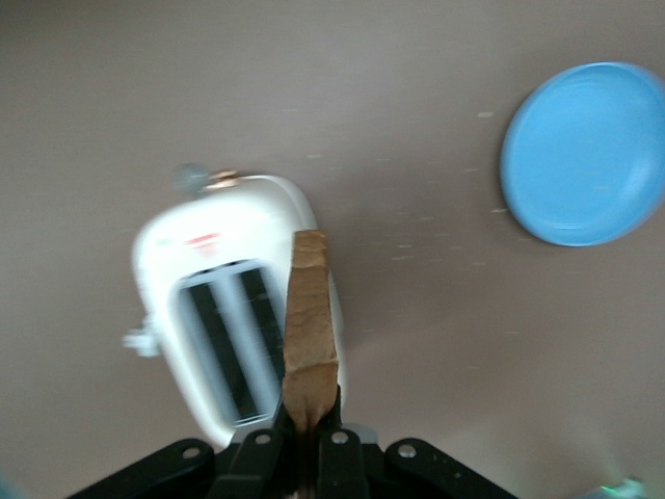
Prompt: Tell me which of the slice at (309, 317) and point (524, 78) sits nearer to the lens.
Response: The slice at (309, 317), I think.

Prompt: What's the distance to point (563, 53) from the camera position?
Response: 0.437 m, roughly.

Prompt: Which one is deeper in the image, point (78, 402) or point (314, 283)?
Response: Point (78, 402) is farther.

Prompt: Range to point (488, 410)?
Response: Roughly 0.545 m.

Prompt: Compute the depth of point (345, 182) in camera coordinates.
Response: Its depth is about 0.456 m.

Prompt: Need depth of point (393, 75) from the camera.
Response: 0.431 m or so.

